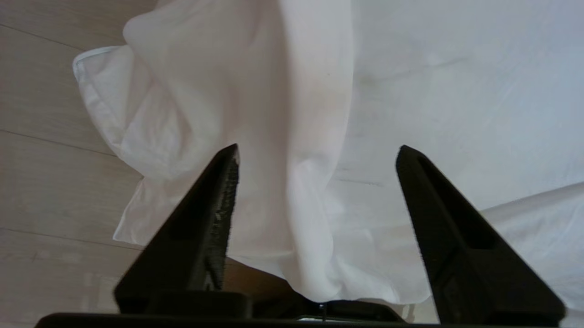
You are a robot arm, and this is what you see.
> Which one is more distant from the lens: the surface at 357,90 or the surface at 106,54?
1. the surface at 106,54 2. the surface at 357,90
1
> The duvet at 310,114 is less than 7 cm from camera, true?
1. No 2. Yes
1
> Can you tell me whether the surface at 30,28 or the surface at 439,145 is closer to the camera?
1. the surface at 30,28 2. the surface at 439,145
2
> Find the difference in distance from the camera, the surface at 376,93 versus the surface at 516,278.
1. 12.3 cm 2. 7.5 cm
2
